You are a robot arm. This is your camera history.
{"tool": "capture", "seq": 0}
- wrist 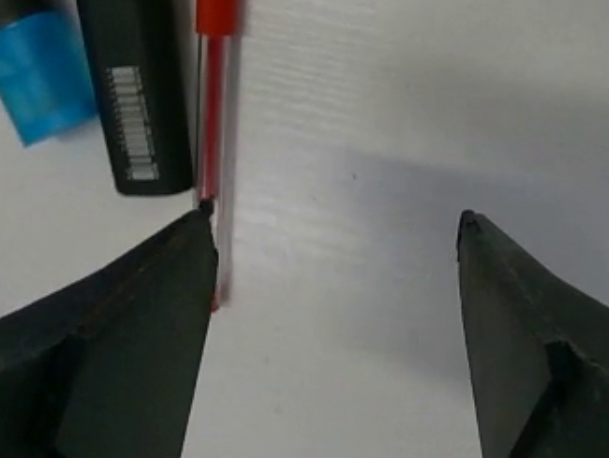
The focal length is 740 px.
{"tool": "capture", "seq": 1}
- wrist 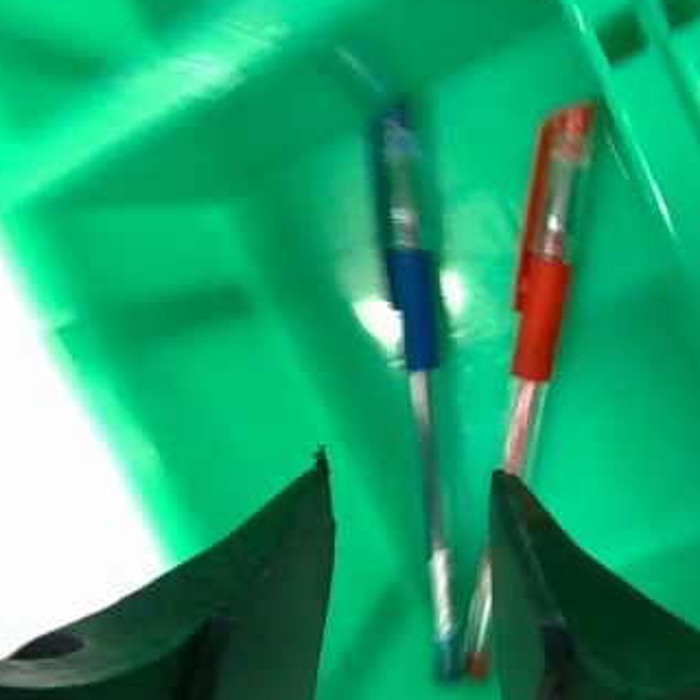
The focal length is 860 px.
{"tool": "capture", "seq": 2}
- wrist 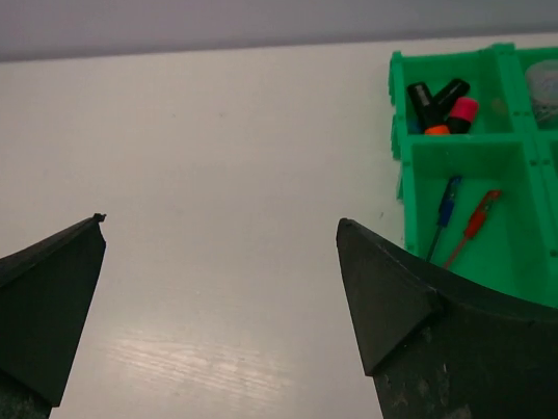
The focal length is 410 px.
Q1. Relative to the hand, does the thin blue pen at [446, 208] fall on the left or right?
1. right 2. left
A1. 1

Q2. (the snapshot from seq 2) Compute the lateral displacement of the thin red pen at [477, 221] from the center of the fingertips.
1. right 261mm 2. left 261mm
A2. 1

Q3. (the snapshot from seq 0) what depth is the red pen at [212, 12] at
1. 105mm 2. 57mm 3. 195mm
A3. 3

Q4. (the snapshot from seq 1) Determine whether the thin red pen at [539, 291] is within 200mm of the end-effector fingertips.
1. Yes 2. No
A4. 1

